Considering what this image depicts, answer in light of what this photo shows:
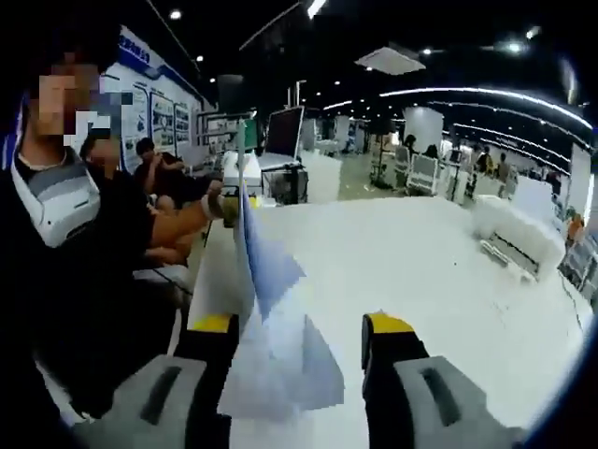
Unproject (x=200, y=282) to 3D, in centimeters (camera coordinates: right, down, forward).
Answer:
(-20.1, 11.0, 35.4)

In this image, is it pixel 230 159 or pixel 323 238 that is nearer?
pixel 230 159

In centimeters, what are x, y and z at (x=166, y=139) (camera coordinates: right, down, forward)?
(-211.2, -139.2, 239.6)

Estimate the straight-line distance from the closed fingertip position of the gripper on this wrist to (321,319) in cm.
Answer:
18.1

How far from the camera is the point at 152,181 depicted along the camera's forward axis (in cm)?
144.4

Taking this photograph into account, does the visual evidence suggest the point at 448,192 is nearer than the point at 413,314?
No

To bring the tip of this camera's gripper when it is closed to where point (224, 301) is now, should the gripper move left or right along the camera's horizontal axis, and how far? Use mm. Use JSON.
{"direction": "left", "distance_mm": 143}

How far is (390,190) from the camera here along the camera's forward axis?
4025mm

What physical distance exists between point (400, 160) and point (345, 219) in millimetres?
3496

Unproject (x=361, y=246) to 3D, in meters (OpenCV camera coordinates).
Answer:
(0.156, 0.048, 0.485)

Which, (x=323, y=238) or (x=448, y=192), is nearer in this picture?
(x=323, y=238)

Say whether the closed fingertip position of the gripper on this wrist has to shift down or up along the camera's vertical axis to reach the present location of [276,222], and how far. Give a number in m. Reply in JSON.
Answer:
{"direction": "up", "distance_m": 0.072}

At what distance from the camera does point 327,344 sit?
0.239m

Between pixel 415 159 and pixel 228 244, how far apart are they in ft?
10.153

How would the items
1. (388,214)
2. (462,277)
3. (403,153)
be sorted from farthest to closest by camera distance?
(403,153) → (388,214) → (462,277)

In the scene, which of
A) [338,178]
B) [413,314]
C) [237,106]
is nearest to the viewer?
[413,314]

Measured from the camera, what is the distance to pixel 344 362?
211 millimetres

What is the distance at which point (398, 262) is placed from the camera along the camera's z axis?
1.363ft

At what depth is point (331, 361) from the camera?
21.3cm

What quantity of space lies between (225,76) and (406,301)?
186.3 cm

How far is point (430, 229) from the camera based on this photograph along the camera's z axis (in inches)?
22.56

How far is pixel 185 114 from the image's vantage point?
3.167 m

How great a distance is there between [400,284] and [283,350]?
0.256m

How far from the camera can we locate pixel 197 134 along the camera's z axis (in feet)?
13.896

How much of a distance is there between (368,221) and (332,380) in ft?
1.719

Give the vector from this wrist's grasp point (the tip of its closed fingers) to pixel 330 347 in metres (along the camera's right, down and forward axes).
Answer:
(0.031, 0.111, 0.108)

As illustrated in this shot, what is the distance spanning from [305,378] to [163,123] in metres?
3.402
